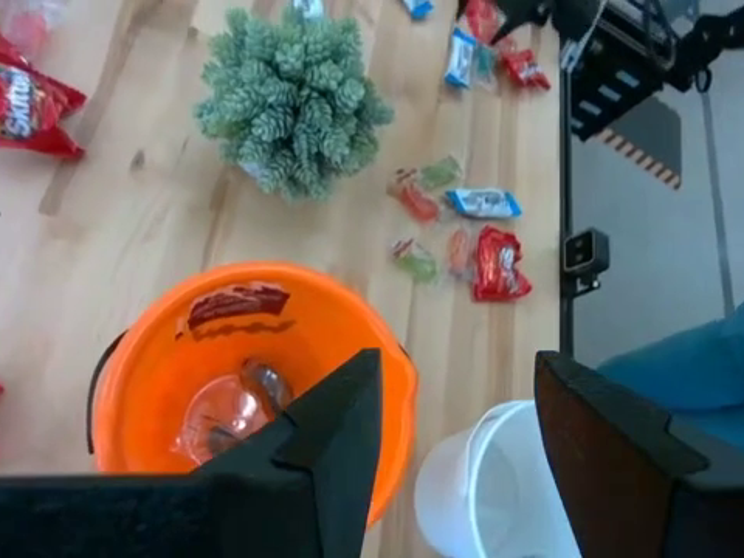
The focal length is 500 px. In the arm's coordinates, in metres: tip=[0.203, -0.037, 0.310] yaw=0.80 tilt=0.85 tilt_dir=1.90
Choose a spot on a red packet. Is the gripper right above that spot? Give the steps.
Red packet: at (33, 101)
Going straight down, the gripper lands at: (233, 452)
Error right in the image ~ -0.175 m
Error up in the image ~ 0.232 m
Image right, in the arm's axes = (cos(yaw), sin(yaw)) = (cos(0.80), sin(0.80)) = (0.697, 0.717)
Image up, in the arm's axes = (-sin(yaw), cos(yaw)) = (-0.717, 0.697)
Move = error right * image right + error up * image up = -0.175 * (0.697, 0.717) + 0.232 * (-0.717, 0.697) = (-0.288, 0.036) m
New position = tip + move = (0.203, -0.037) + (-0.288, 0.036) = (-0.085, -0.001) m
Length of the move = sqrt((-0.288)**2 + 0.036**2) = 0.290 m
Lined up (within 0.02 m)? 0.290 >= 0.02, so no
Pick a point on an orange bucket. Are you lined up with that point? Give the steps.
Orange bucket: at (264, 310)
Going straight down, the gripper lands at: (233, 452)
Error right in the image ~ -0.004 m
Error up in the image ~ 0.084 m
Image right, in the arm's axes = (cos(yaw), sin(yaw)) = (cos(0.80), sin(0.80)) = (0.697, 0.717)
Image up, in the arm's axes = (-sin(yaw), cos(yaw)) = (-0.717, 0.697)
Move = error right * image right + error up * image up = -0.004 * (0.697, 0.717) + 0.084 * (-0.717, 0.697) = (-0.063, 0.056) m
New position = tip + move = (0.203, -0.037) + (-0.063, 0.056) = (0.140, 0.019) m
Length of the move = sqrt((-0.063)**2 + 0.056**2) = 0.084 m
Lined up (within 0.02 m)? 0.084 >= 0.02, so no
